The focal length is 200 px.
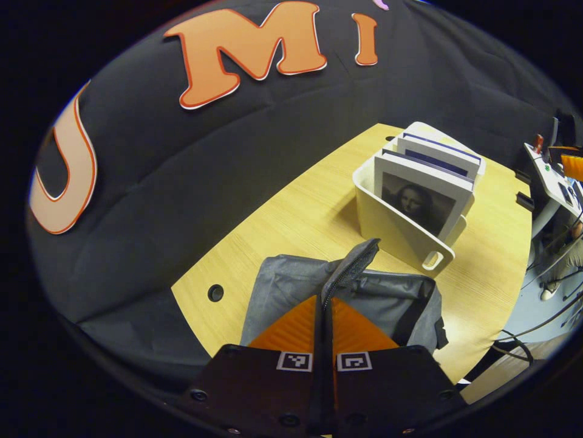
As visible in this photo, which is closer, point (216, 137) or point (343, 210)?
point (216, 137)

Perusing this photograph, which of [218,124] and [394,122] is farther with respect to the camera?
[394,122]

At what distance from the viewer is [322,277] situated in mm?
406

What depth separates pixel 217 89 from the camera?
28.5 centimetres

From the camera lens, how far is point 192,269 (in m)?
0.574

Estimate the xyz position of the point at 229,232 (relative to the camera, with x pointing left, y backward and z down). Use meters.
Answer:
(0.205, -0.613, 0.049)

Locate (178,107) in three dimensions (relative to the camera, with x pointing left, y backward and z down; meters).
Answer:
(0.226, -0.266, -0.237)

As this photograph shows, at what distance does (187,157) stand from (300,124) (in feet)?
1.119

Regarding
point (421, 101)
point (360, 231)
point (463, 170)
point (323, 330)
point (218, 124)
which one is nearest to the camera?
point (323, 330)

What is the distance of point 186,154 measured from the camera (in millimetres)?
355

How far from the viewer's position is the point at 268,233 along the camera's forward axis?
1.891 ft

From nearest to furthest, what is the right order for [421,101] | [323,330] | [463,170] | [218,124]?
[323,330], [463,170], [218,124], [421,101]

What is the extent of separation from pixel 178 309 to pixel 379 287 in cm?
64.8

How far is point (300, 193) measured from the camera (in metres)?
0.641

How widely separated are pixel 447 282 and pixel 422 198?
25.1 centimetres

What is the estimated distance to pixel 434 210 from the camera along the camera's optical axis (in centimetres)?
26.3

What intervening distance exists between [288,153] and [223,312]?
1.811 ft

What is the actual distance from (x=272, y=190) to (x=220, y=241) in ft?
0.840

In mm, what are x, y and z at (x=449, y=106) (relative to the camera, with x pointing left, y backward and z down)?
(-837, -633, -734)

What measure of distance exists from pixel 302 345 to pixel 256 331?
0.360m

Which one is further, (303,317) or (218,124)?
(218,124)

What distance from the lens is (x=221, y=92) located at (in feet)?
0.980

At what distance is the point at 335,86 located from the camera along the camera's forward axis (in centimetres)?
48.2
